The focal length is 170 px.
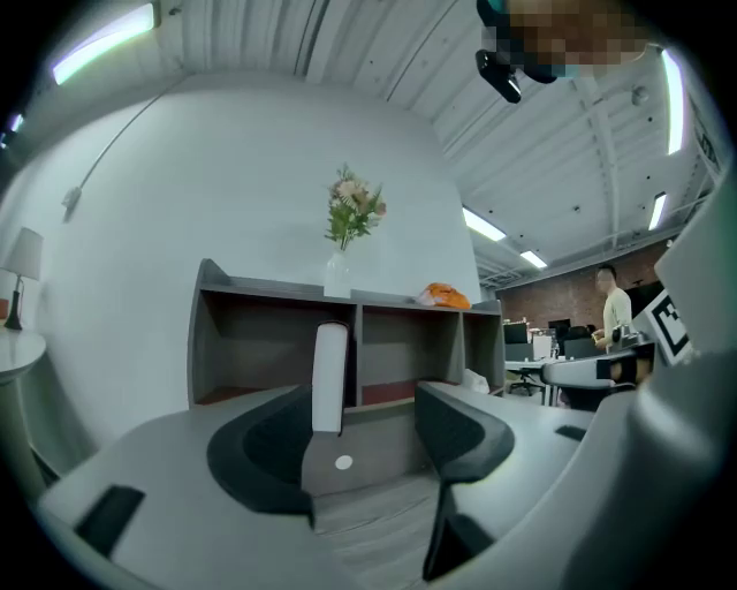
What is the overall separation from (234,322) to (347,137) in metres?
0.88

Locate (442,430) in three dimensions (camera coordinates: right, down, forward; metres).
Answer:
(0.038, 0.070, 0.072)

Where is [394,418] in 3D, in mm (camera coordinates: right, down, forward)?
(80, 378, 463)

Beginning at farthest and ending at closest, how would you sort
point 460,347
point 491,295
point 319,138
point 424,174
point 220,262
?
point 491,295, point 424,174, point 319,138, point 460,347, point 220,262

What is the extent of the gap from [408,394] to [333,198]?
1.672ft

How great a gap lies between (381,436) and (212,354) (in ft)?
1.63

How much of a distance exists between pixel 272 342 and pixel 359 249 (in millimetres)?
366

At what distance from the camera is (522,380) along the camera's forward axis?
9.277 feet

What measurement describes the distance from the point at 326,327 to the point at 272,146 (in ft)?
2.38

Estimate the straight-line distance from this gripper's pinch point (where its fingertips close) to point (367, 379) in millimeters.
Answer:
384

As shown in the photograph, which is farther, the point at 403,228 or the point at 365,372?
the point at 403,228

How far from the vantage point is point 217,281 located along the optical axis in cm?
29.8

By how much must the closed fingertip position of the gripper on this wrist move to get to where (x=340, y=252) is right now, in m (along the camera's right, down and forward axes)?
(-0.076, -0.157, 0.304)

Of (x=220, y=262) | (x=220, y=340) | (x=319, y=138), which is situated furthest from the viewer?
(x=319, y=138)

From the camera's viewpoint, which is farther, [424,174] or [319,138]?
[424,174]

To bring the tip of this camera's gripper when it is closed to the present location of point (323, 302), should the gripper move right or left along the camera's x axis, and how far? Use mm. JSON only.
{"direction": "left", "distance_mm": 97}

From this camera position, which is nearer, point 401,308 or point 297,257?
point 401,308

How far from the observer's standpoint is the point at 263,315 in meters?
0.39

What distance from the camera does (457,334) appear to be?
46.3cm

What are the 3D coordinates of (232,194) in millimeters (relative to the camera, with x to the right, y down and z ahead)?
(-414, -309, 405)

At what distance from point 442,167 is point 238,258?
1.20m

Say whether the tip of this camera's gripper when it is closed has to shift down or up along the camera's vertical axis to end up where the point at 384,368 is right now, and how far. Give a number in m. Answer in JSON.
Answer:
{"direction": "down", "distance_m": 0.156}

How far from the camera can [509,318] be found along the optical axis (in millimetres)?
4179

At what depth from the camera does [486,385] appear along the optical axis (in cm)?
47.2

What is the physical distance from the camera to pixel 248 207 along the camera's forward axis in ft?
1.38

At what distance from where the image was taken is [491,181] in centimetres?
162.5

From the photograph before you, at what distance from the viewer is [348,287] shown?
404 millimetres
